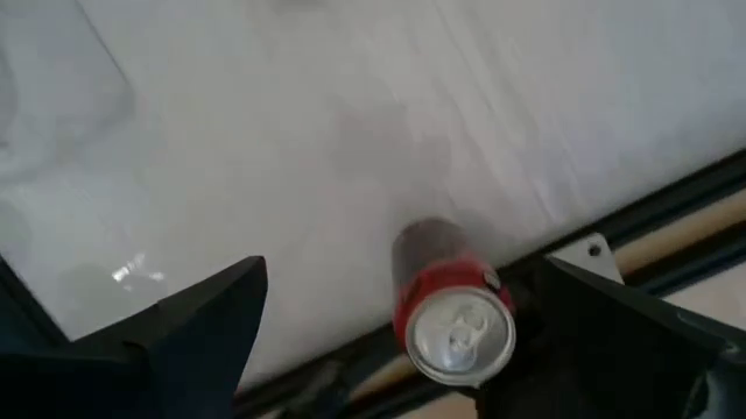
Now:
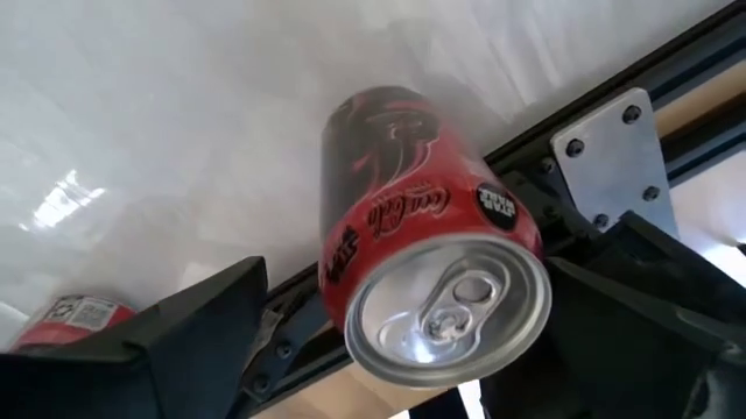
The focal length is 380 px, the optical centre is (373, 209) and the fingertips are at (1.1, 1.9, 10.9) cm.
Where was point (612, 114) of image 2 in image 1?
[582, 248]
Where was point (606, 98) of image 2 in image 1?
[578, 237]
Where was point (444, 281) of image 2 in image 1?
[459, 312]
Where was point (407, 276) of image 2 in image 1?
[440, 307]
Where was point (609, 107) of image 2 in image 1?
[578, 242]
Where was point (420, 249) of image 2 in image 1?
[448, 292]
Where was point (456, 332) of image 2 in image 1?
[465, 345]
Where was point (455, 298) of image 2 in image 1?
[464, 323]
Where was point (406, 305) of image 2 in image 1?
[439, 325]
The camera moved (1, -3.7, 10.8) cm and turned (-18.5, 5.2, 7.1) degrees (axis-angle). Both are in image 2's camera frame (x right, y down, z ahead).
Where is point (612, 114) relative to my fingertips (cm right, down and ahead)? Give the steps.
Match in image 1: (582, 248)
Lens distortion: small
Without the rotation = (582, 248) rotated by (18.5, -5.2, -7.1) degrees = (540, 101)
Parallax in x = 540 − 612 = -72 px
Pixels from centre = 540 − 373 = 167 px
Depth = (focal length × move right − pixels from centre × move ahead) / parallax = (380 × 1 − 167 × 10.8) / (-72) = (380 − 1803.6) / (-72) = -1423.6 / (-72) = 19.8 cm
Right of the camera = (x − centre x) × depth / focal length = (612 − 373) × 19.8 / 380 = 12.5 cm
Down from the camera = (y − centre y) × depth / focal length = (114 − 209) × 19.8 / 380 = -5.0 cm
From the fingertips = (right, down, depth) − fingertips = (12.5, -5.0, 19.8) − (1.1, 1.9, 10.9) = (11.4, -6.9, 8.9) cm
Between the fingers? no
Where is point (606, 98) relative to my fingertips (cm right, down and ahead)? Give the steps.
Match in image 1: (578, 237)
Lens distortion: small
Without the rotation = (578, 237) rotated by (18.5, -5.2, -7.1) degrees = (536, 90)
Parallax in x = 536 − 606 = -70 px
Pixels from centre = 536 − 373 = 163 px
Depth = (focal length × move right − pixels from centre × move ahead) / parallax = (380 × 1 − 163 × 10.8) / (-70) = (380 − 1760.4) / (-70) = -1380.4 / (-70) = 19.7 cm
Right of the camera ≈ 12.2 cm
Down from the camera ≈ -5.9 cm
From the fingertips = (right, down, depth) − fingertips = (12.2, -5.9, 19.7) − (1.1, 1.9, 10.9) = (11.1, -7.8, 8.8) cm
Between the fingers? no
